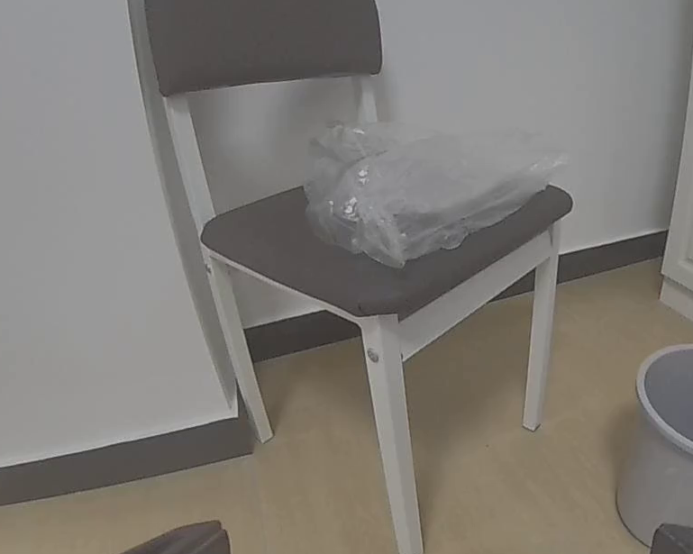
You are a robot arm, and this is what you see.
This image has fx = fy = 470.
| the surface at <292, 379> depth from viewpoint | 100.6 cm |
| lens-to-surface at <214, 149> distance | 87.5 cm |
| the surface at <264, 241> distance to camera | 52.9 cm |
| the surface at <508, 123> camera range | 98.8 cm |
| the surface at <534, 190> vs the surface at <298, 262> closest | The surface at <298, 262> |
| distance the surface at <298, 262> to the surface at <428, 52> | 64.8 cm |
| the surface at <264, 241> to the surface at <292, 379> dist | 54.5 cm |
